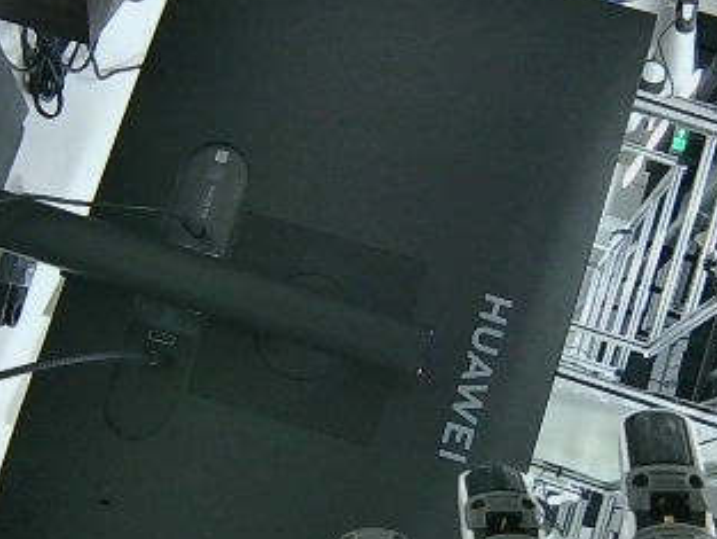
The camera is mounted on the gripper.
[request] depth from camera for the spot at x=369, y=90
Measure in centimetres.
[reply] 69.8
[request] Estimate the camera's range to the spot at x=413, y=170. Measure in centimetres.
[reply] 68.4
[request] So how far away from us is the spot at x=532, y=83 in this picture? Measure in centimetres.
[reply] 69.1
